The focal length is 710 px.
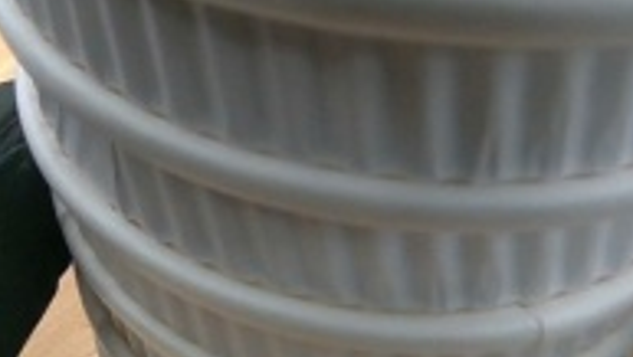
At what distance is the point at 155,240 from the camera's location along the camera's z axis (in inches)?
2.16

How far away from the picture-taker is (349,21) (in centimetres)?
3.6

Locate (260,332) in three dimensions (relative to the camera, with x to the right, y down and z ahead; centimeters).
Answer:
(-0.4, 1.2, 5.6)

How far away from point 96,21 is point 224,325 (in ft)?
0.088

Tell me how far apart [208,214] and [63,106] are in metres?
0.012

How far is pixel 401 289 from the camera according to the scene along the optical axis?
0.163 ft

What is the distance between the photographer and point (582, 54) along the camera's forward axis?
0.122 feet

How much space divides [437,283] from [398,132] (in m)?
0.013

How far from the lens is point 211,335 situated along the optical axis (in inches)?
2.35

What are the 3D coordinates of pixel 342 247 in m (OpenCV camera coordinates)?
(0.002, 0.005, 0.048)

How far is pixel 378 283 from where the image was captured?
49 mm

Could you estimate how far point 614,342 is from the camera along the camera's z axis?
6.4cm

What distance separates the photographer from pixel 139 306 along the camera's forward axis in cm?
6.4

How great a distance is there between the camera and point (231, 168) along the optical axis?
44mm

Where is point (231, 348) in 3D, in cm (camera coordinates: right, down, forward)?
(-0.7, 1.4, 6.0)
